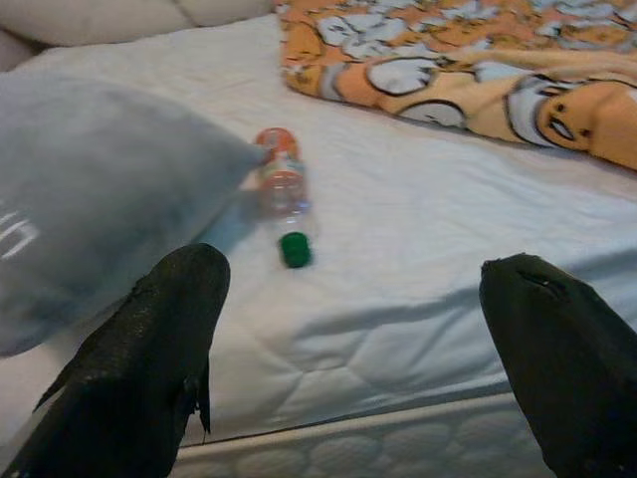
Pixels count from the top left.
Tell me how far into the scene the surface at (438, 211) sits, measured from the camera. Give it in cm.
42.3
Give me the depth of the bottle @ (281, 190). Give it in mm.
436
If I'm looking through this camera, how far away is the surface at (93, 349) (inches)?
2.4
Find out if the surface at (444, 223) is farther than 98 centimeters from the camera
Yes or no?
no
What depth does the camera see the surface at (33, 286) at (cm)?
26.5
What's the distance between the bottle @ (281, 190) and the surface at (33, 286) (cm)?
24.0
